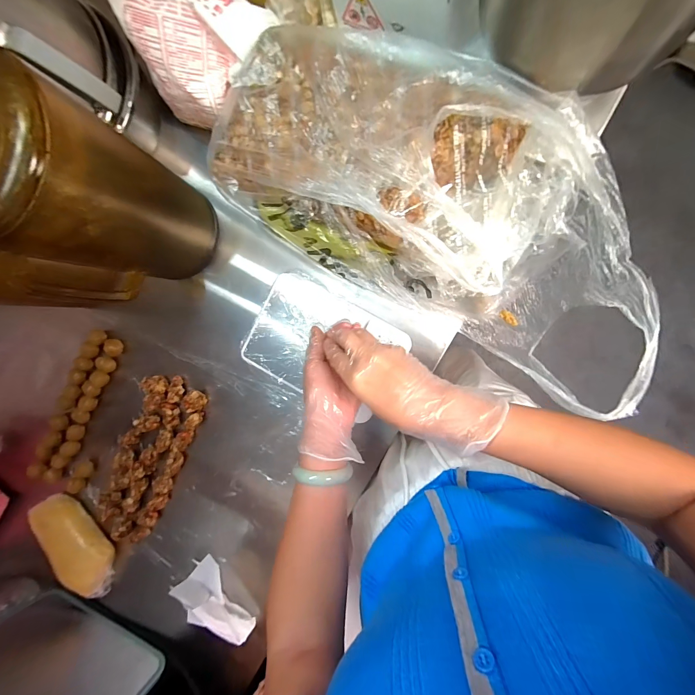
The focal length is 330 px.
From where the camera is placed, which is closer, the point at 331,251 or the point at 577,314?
the point at 331,251

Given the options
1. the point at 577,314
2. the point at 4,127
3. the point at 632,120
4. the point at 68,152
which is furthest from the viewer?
the point at 632,120

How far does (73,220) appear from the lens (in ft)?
1.065

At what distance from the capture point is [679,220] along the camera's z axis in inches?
55.86

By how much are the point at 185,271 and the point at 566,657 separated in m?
0.619

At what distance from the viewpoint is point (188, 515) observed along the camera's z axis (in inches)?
25.11

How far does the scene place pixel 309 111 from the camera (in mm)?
374

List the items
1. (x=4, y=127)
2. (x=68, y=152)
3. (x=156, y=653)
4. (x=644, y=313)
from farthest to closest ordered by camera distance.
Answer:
(x=156, y=653)
(x=644, y=313)
(x=68, y=152)
(x=4, y=127)

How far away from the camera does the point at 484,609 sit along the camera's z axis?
200 mm

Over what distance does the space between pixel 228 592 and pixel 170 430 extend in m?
0.316

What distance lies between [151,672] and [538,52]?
1056 millimetres

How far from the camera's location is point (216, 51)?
44.7 cm

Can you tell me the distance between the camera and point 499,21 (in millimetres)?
337

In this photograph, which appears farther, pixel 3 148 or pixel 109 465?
pixel 109 465

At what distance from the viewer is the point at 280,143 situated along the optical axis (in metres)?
0.384

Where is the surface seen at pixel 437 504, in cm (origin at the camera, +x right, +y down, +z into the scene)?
(8.3, 14.4, 30.2)

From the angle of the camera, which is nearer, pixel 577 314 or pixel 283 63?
pixel 283 63

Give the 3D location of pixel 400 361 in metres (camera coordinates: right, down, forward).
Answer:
(0.049, 0.013, 0.301)

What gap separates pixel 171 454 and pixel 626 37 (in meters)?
0.792

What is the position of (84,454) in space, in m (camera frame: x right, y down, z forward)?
(-0.506, 0.206, 0.631)

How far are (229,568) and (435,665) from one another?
55.9cm

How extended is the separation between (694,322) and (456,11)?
156.5 cm

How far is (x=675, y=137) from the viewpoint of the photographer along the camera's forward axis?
1350mm
